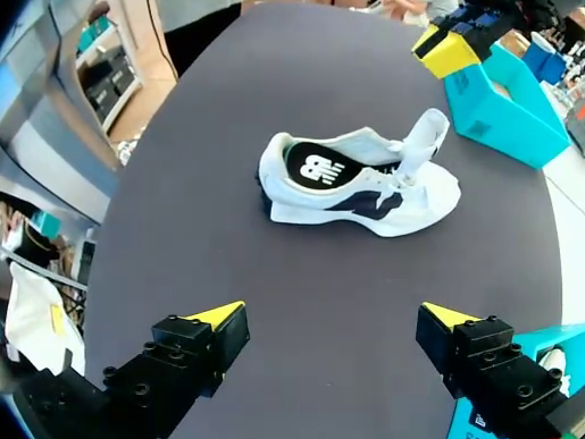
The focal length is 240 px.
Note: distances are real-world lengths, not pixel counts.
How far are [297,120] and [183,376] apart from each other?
410 millimetres

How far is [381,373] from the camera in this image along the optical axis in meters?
0.258

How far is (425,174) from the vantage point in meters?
0.281

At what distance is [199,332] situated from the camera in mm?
71

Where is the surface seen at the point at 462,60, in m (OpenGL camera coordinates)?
(0.114, 0.116, -0.109)

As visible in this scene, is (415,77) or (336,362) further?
(415,77)

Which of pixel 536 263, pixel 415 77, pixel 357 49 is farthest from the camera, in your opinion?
pixel 357 49

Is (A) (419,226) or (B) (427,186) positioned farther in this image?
(A) (419,226)

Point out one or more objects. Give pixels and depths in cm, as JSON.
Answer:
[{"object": "insole", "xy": [319, 168], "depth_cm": 27.7}]

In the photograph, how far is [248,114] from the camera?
1.341 ft

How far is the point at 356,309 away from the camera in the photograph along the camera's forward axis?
291 millimetres

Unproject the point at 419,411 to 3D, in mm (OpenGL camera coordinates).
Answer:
(169, -286, -228)

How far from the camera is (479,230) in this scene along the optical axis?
12.57 inches

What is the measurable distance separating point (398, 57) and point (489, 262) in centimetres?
55.4

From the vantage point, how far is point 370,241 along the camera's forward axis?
0.322 metres

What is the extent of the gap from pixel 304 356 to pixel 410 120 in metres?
0.450

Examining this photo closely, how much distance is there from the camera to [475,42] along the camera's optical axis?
9.2 centimetres

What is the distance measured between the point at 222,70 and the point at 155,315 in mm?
510
